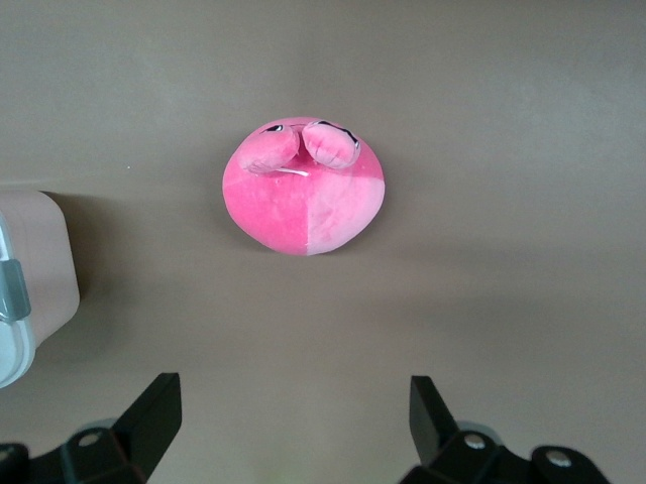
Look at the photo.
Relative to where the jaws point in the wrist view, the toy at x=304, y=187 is nine centimetres up.
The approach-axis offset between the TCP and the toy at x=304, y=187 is twenty-four centimetres.
